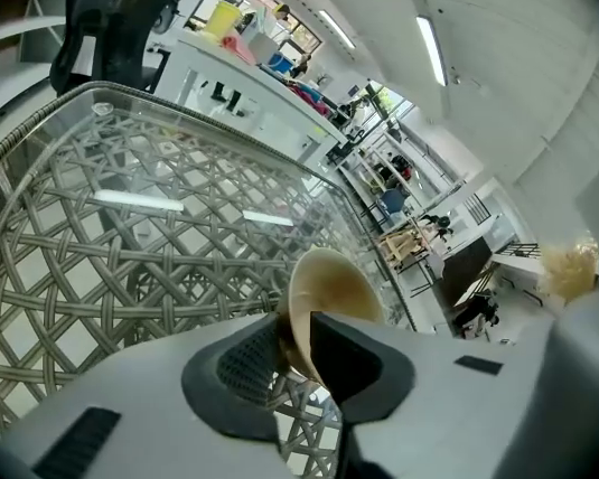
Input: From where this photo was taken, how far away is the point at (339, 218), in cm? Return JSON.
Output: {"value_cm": 38}
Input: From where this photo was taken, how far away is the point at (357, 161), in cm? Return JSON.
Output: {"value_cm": 364}
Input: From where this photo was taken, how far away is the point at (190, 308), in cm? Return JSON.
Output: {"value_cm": 11}
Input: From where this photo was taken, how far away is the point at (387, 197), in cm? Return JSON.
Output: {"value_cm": 270}
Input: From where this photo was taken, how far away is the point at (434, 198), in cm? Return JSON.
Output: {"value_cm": 253}
